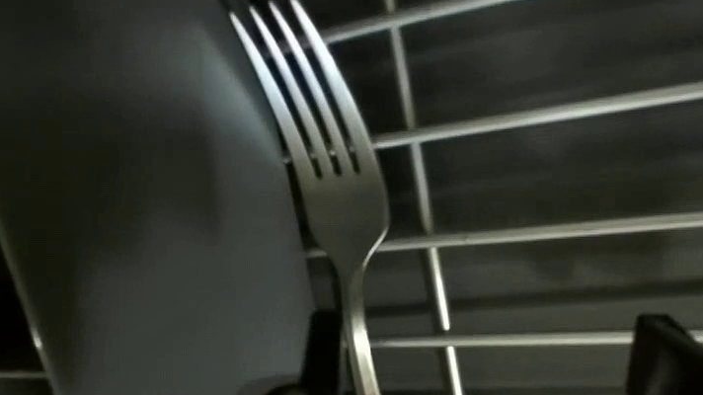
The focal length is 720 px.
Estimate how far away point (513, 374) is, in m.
0.230
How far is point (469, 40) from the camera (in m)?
0.199
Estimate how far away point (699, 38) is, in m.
0.179
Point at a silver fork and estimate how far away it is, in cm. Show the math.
Location: (335, 166)
Edge pixels: (309, 227), (387, 201)
Apparent size = √((387 − 309)² + (227 − 201)²) = 82 px
Physical size ≈ 2.6 cm
Depth = focal length × physical size / apparent size = 720 × 2.6 / 82 = 22.8 cm
